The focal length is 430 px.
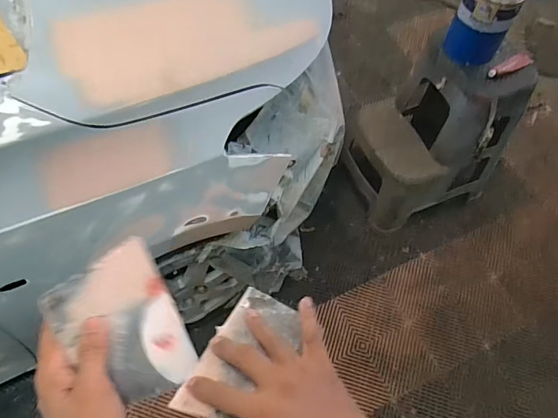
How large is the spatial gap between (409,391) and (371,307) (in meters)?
0.319

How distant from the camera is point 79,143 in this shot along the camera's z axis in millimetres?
783

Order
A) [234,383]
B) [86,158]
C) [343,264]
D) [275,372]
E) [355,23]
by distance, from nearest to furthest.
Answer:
[275,372] → [234,383] → [86,158] → [343,264] → [355,23]

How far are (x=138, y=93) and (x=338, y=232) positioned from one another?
1044mm

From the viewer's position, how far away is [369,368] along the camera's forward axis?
1.464m

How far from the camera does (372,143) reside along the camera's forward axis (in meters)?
1.596

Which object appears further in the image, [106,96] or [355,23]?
[355,23]

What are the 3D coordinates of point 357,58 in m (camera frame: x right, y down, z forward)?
(0.396, -0.748, 2.219)

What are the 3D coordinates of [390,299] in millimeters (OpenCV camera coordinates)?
(423, 348, 1606)

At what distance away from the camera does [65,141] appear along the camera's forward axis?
0.772m

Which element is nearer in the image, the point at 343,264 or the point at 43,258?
the point at 43,258

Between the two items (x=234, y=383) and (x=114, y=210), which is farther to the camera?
(x=114, y=210)

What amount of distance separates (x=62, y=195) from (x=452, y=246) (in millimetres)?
1459

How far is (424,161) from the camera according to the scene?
5.060 ft

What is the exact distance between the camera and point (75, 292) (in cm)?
38.2

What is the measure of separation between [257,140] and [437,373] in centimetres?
101.1

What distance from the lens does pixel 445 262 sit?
169.8 centimetres

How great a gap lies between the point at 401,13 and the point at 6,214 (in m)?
2.297

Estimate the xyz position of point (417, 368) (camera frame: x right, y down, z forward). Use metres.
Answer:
(0.486, 0.565, 1.461)

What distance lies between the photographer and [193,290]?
1353mm

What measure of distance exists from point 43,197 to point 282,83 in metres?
0.560

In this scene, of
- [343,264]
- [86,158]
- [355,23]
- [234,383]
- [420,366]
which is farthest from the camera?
[355,23]

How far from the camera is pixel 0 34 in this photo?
84.4cm
